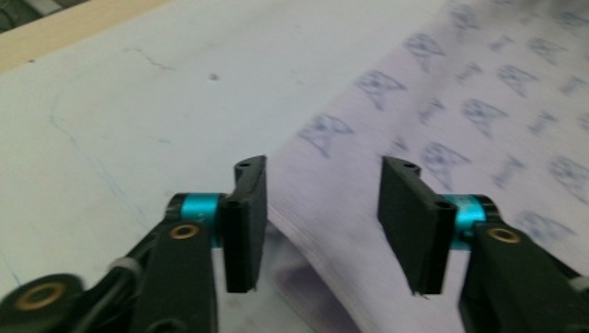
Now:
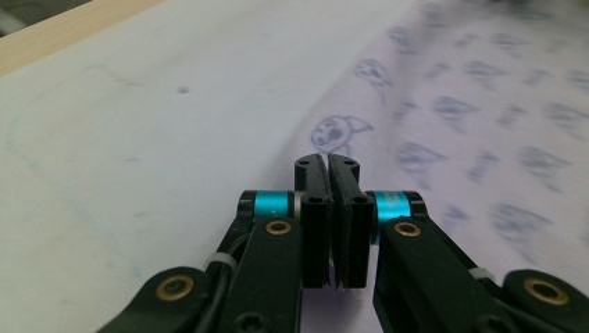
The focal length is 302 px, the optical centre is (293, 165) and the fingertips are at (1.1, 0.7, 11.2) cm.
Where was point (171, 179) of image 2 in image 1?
[198, 162]
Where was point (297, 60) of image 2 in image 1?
[327, 54]
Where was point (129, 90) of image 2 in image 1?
[163, 74]
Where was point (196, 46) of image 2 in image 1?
[228, 35]
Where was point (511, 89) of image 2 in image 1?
[544, 96]
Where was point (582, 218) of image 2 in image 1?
out of view
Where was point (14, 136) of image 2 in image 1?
[56, 111]
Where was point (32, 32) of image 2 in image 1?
[72, 14]
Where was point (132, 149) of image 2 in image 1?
[164, 130]
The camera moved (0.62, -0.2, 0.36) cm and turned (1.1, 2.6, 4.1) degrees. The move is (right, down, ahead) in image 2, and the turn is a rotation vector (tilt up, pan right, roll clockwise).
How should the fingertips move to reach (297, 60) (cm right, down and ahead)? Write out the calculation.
In image 1: (327, 54)
Lens distortion: small
With the camera's turn undone = (327, 54) rotated by (-1.1, -2.6, -4.1) degrees = (305, 59)
Disparity in x = 305 - 297 = 8 px, too small to triangulate
Estimated depth: about 22.4 cm
Right of the camera: about 0.4 cm
Down from the camera: about -7.9 cm
From the fingertips = (right, down, depth) - fingertips = (0.4, -7.9, 22.4) - (1.1, 0.7, 11.2) = (-0.7, -8.6, 11.2) cm
Would the fingertips close on that exact spot? no
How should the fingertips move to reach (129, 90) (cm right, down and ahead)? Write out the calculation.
In image 1: (163, 74)
Lens distortion: small
With the camera's turn undone = (163, 74) rotated by (-1.1, -2.6, -4.1) degrees = (141, 89)
Disparity in x = 141 - 129 = 12 px
Pixels from centre = 141 - 293 = -152 px
Depth = (focal length * move right - pixels from centre * move ahead) / disparity = (302 * 0.62 - (-152) * 0.36) / 12 = (187.24 - (-54.72)) / 12 = 241.96 / 12 = 20.2 cm
Right of the camera = (x - centre x) * depth / focal length = (129 - 293) * 20.2 / 302 = -11.0 cm
Down from the camera = (y - centre y) * depth / focal length = (90 - 165) * 20.2 / 302 = -5.0 cm
From the fingertips = (right, down, depth) - fingertips = (-11.0, -5.0, 20.2) - (1.1, 0.7, 11.2) = (-12.1, -5.7, 9.0) cm
Would the fingertips close on that exact spot? no
